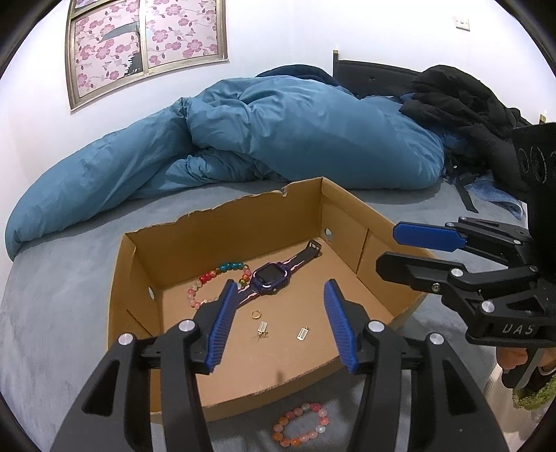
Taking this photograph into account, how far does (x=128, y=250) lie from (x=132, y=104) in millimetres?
1693

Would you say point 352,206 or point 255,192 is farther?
point 255,192

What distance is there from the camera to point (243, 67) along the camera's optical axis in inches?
55.44

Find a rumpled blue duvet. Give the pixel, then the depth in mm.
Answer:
(243, 139), 412 mm

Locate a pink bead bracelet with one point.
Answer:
(301, 426)

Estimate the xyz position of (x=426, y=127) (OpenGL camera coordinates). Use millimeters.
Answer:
(535, 387, -562)

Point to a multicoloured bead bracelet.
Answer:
(214, 273)

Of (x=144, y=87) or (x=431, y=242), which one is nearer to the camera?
(x=431, y=242)

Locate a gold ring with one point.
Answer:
[256,315]

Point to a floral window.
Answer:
(146,45)

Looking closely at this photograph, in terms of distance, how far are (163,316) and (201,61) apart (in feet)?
6.210

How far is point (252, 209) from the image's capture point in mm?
288

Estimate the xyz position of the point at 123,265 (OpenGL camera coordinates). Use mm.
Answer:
(-171, -35, -189)

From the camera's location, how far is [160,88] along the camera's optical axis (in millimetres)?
1200

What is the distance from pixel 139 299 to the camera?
8.02 inches

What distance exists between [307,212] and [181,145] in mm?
415

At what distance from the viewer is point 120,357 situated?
5.1 cm

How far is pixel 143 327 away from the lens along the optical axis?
0.604 feet

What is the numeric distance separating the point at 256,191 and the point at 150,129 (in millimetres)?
332

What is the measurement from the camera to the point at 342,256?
0.322 metres

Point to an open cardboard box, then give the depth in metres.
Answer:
[222,223], 0.279 metres

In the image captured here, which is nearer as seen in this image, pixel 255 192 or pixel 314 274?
pixel 314 274

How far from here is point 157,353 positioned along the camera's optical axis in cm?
6.3
